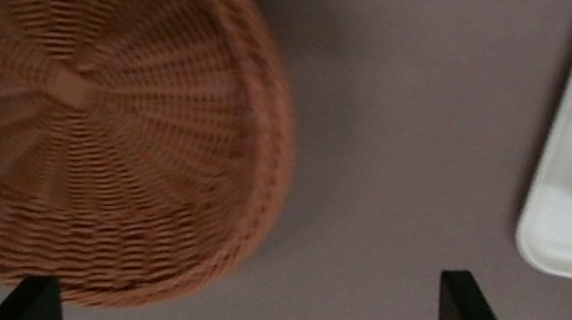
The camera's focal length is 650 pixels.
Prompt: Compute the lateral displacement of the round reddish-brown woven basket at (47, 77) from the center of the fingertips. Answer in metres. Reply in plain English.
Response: Compared with the fingertips, the round reddish-brown woven basket at (47, 77) sits off to the side by 0.168 m left.

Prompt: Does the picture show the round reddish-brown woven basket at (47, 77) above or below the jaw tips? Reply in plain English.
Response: In the picture, the round reddish-brown woven basket at (47, 77) is above the jaw tips.

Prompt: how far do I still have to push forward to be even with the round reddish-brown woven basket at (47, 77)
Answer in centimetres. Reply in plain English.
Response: The fingertips would draw even with the round reddish-brown woven basket at (47, 77) after a forward move of 25.2 cm.

